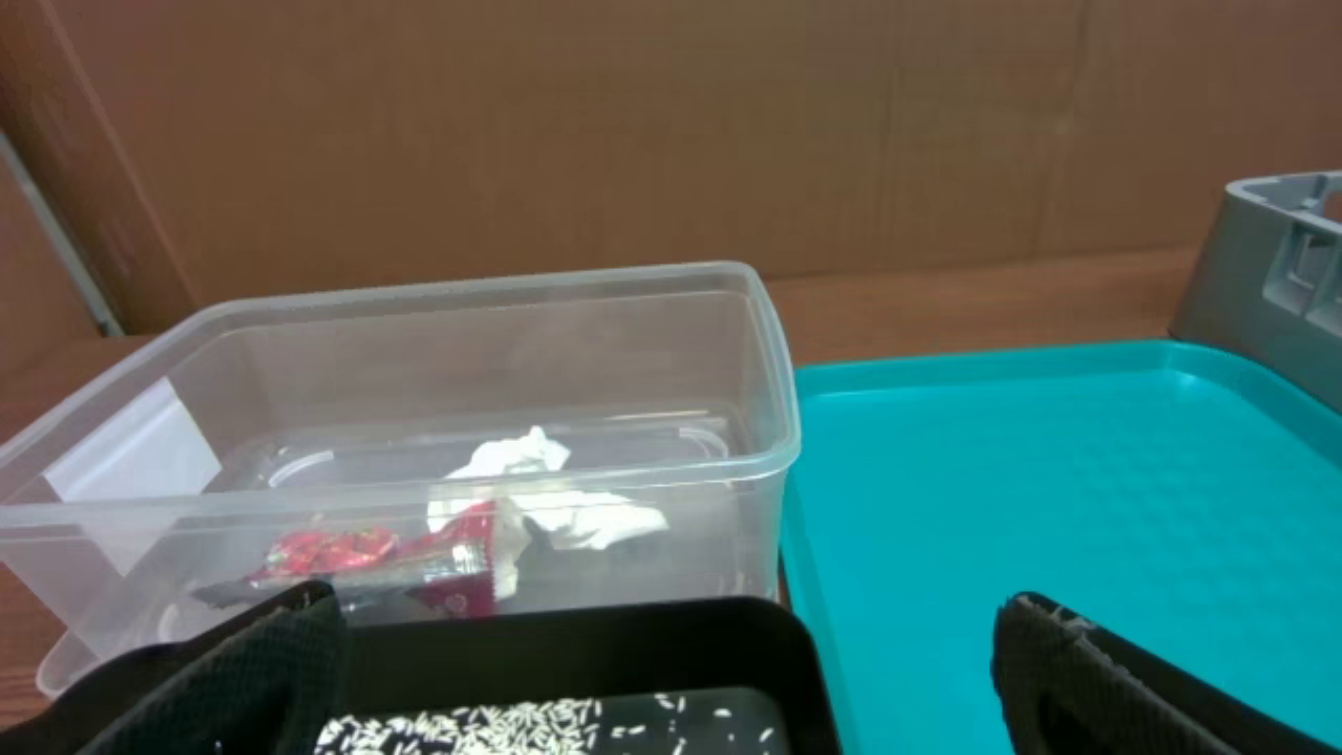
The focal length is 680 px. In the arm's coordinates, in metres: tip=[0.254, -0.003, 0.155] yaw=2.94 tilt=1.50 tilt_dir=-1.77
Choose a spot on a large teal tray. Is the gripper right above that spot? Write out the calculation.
Large teal tray: at (1097, 475)
Going straight down, the gripper lands: below the image
Error right in the image: about 0.213 m
Error up in the image: about 0.216 m
Image right, in the arm's axes = (cos(yaw), sin(yaw)) = (cos(2.94), sin(2.94)) = (-0.980, 0.200)
Image up, in the arm's axes = (-sin(yaw), cos(yaw)) = (-0.200, -0.980)
Move = error right * image right + error up * image up = 0.213 * (-0.980, 0.200) + 0.216 * (-0.200, -0.980) = (-0.252, -0.169) m
Goal = tip + move = (0.254, -0.003) + (-0.252, -0.169) = (0.002, -0.172) m
Length of the move = sqrt((-0.252)^2 + (-0.169)^2) = 0.303 m
Lined up (within 0.02 m)? 0.303 >= 0.02, so no
